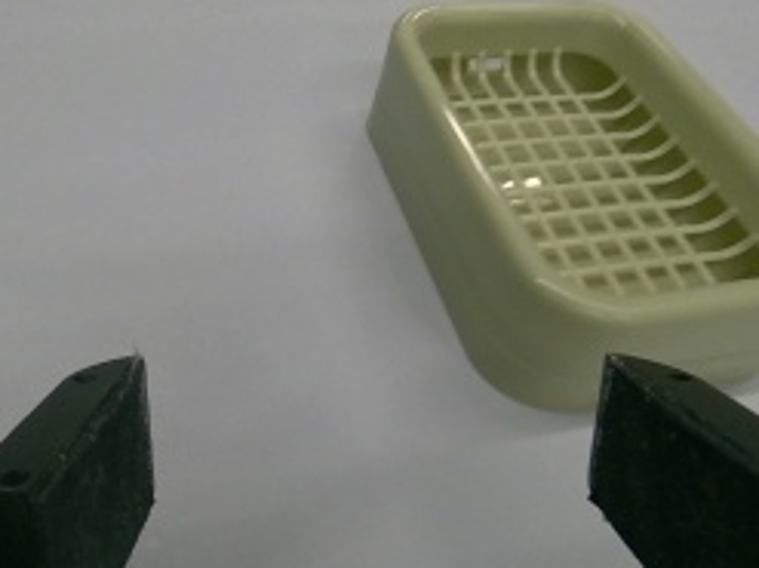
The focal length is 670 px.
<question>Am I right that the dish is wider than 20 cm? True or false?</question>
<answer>False</answer>
